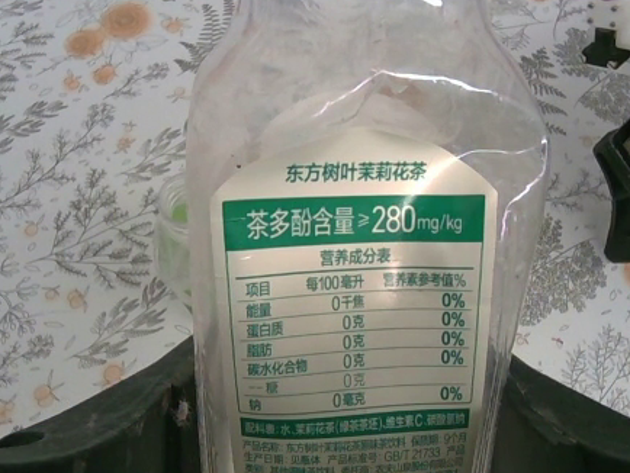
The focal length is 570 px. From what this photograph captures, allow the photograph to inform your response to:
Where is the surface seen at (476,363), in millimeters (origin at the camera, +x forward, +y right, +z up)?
(92, 27, -21)

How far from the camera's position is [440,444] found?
0.094m

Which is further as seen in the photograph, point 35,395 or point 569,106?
point 569,106

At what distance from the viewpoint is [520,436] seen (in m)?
0.081

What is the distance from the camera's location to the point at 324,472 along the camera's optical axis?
0.093 meters

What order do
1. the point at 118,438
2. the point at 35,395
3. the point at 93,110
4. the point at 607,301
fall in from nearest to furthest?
the point at 118,438, the point at 35,395, the point at 607,301, the point at 93,110

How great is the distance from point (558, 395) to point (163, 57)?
47.6 cm

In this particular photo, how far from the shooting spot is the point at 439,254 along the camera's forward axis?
3.42 inches

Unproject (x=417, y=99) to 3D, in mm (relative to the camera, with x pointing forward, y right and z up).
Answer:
(85, 15, 20)

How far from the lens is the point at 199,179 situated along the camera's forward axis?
0.284 ft

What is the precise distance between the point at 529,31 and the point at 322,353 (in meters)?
0.511

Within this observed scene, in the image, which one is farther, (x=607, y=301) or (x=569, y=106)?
(x=569, y=106)

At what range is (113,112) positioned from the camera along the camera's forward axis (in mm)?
477

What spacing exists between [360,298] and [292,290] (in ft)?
0.035

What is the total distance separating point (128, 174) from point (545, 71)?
1.198 feet

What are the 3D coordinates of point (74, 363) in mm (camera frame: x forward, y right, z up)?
(401, -168, -89)

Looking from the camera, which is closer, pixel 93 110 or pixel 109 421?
pixel 109 421

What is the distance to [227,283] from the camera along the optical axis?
84 millimetres

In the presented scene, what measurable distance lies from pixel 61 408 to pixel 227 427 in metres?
0.348

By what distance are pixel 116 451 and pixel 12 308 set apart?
396 millimetres

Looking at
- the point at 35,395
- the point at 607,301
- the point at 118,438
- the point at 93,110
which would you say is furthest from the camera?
the point at 93,110

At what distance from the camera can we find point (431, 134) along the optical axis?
85 millimetres

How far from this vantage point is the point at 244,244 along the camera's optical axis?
3.27 inches
